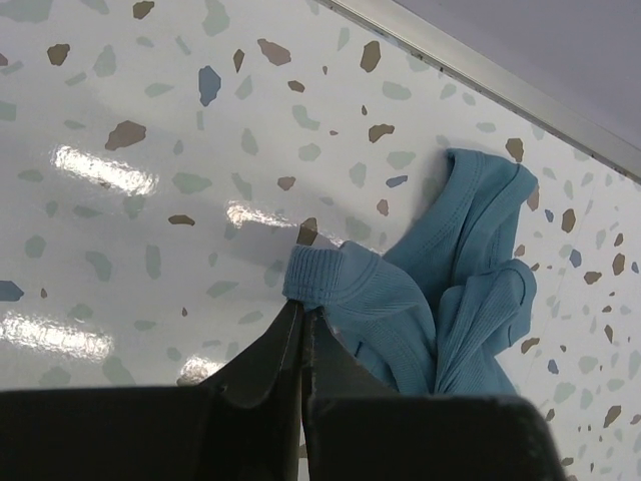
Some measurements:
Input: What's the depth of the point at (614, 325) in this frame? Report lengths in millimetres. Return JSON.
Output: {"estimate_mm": 337}
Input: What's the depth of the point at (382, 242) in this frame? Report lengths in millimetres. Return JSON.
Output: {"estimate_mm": 262}
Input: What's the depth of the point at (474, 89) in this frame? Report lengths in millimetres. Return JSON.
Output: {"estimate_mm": 272}
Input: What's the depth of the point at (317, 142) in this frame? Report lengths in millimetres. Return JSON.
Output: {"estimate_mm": 242}
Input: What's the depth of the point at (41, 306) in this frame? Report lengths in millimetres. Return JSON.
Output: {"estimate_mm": 207}
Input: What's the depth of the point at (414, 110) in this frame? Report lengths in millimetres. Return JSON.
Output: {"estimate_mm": 259}
